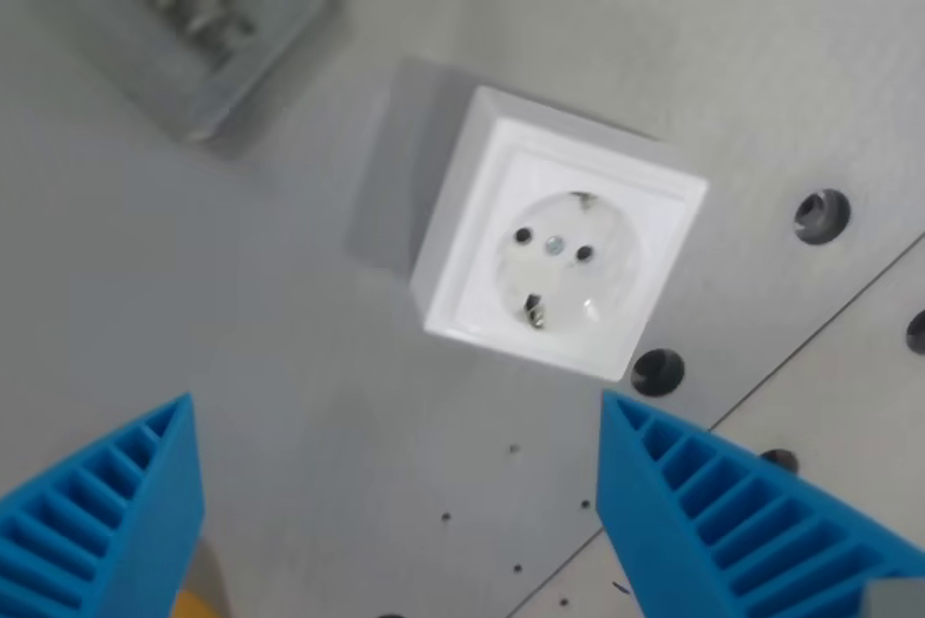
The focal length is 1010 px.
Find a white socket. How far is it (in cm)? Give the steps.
Pixel: (566, 213)
Endpoints: (438, 201), (667, 278)
Size in the image = √((667 − 438)² + (278 − 201)²) = 242 px
True size ≈ 7.0 cm
Depth = focal length × true size / size in the image = 1010 × 7.0 / 242 = 29.2 cm
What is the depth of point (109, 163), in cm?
30.7
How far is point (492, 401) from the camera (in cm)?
35.0
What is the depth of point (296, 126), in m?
0.306
